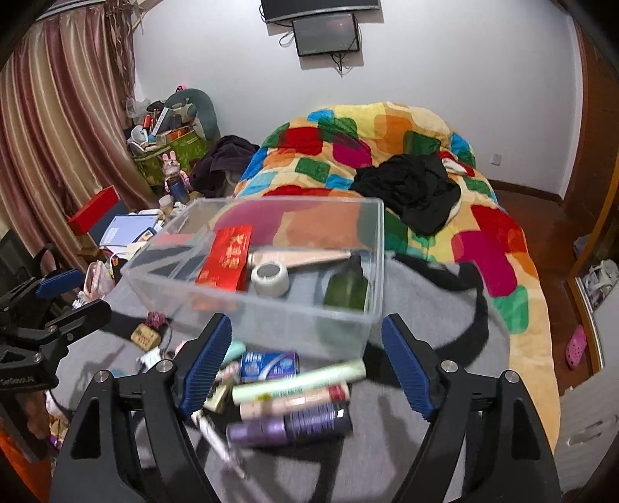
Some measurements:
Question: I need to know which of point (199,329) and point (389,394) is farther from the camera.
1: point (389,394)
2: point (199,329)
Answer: 2

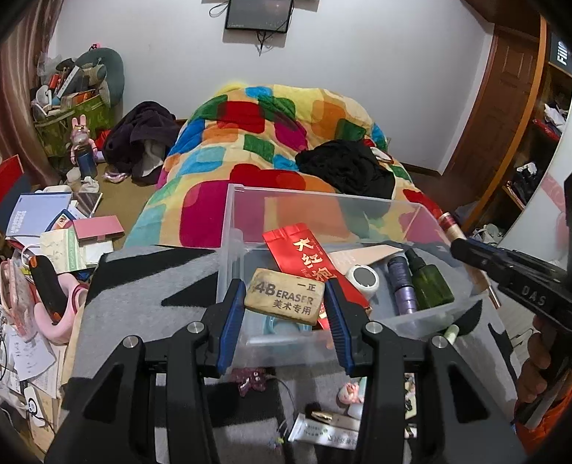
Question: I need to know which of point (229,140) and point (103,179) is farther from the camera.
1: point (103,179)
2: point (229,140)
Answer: 1

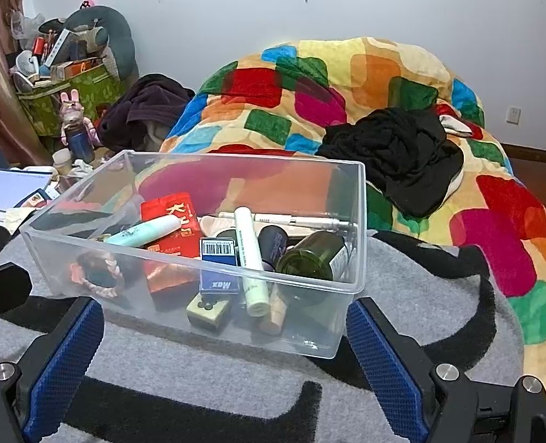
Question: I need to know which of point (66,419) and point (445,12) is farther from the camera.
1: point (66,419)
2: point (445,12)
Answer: 2

